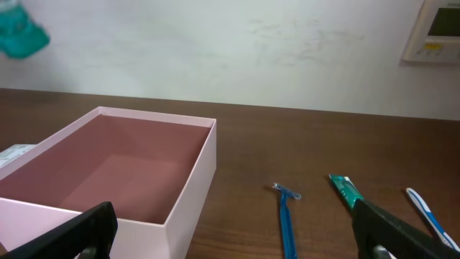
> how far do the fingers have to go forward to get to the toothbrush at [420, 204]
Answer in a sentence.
The axial distance from the jaws to the toothbrush at [420, 204] is 17.8 centimetres.
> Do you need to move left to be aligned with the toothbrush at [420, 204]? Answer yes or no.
No
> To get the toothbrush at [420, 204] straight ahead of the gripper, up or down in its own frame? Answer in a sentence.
In the gripper's own frame, pointing straight at the toothbrush at [420, 204] requires the gripper to move down.
